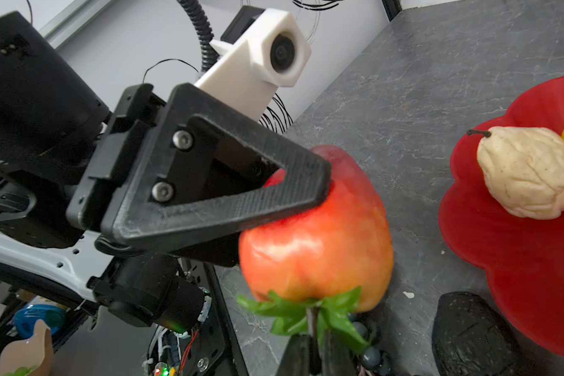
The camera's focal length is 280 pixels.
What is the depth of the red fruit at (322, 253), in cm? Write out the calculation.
True size ≈ 5.1 cm
Endpoints: (285, 298), (375, 190)
Size in the image = √((375 − 285)² + (298 − 190)²) = 141 px
Distance from the camera = focal length × true size / size in the image = 280 × 5.1 / 141 = 10.1 cm
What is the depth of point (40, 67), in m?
0.140
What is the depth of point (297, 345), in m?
0.084
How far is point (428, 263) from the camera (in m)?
0.291
